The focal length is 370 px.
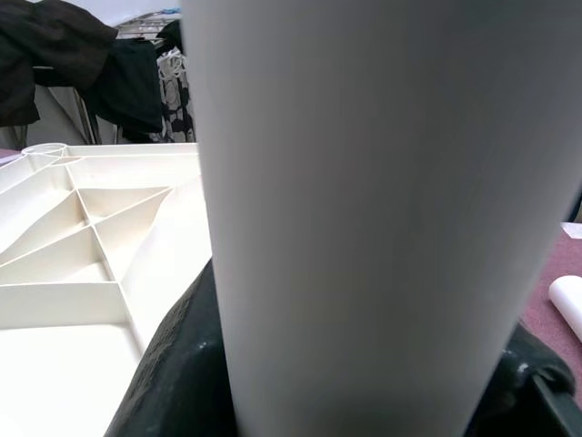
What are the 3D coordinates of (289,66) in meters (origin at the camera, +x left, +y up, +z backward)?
(0.000, 0.015, -0.039)

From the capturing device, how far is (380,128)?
3.9cm

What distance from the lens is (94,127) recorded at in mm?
943

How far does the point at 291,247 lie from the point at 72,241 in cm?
28.1

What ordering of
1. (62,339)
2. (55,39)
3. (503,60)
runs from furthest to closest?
(55,39) > (62,339) > (503,60)

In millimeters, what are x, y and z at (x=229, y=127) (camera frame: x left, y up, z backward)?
(8, 11, -46)

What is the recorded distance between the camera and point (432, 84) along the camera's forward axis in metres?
0.04

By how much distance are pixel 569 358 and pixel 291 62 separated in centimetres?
26.0

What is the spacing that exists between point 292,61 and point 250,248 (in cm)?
2.5

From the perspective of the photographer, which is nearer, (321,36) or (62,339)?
(321,36)

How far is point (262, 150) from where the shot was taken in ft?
0.14

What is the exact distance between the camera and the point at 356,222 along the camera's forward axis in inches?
1.73

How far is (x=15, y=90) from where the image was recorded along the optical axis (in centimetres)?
75.1

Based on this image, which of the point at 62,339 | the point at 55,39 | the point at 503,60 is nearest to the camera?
the point at 503,60

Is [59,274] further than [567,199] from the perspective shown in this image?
Yes

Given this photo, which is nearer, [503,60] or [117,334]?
[503,60]

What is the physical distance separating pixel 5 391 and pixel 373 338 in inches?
8.90

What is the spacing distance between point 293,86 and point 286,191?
0.040 feet

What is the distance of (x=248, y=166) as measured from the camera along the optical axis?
4.6 centimetres

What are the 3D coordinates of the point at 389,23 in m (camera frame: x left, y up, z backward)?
(-0.010, 0.018, -0.035)

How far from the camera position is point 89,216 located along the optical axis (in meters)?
0.34

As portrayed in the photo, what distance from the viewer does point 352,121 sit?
0.129 feet

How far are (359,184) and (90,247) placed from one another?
29.6 cm
